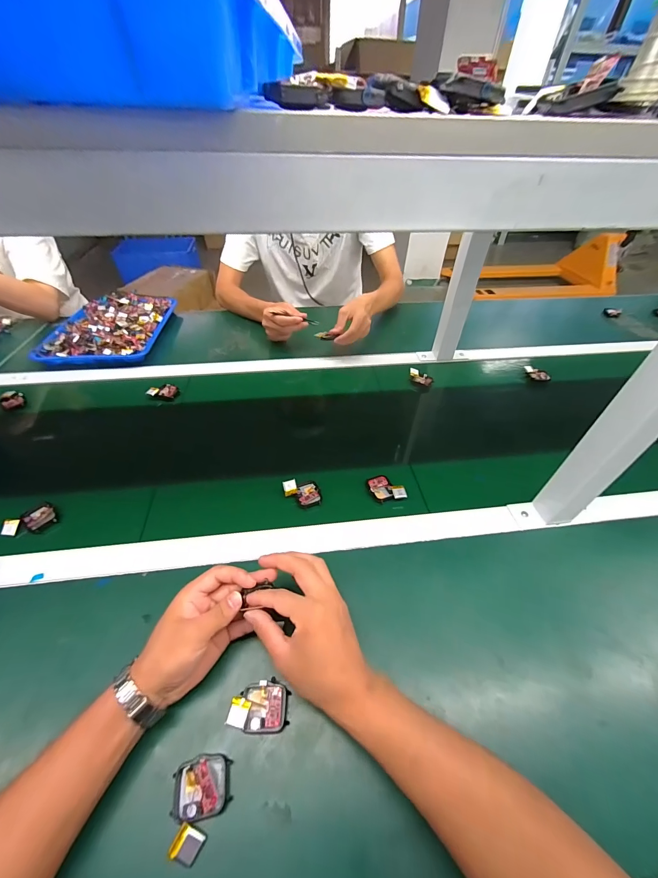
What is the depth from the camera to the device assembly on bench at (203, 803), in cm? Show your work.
Edges: (200, 755), (190, 867)
True size parallel to the image plane ~ 9.5 cm
Apparent size = sqrt((200 - 190)**2 + (867 - 755)**2) = 112 px
Focal length ~ 330 px
Distance from the camera = focal length * true size / apparent size = 330 * 9.5 / 112 = 28.0 cm
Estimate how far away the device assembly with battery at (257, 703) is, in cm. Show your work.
Edges: (229, 706), (287, 706)
True size parallel to the image plane ~ 5.6 cm
Apparent size = 287 - 229 = 58 px
Distance from the camera = focal length * true size / apparent size = 330 * 5.6 / 58 = 31.9 cm
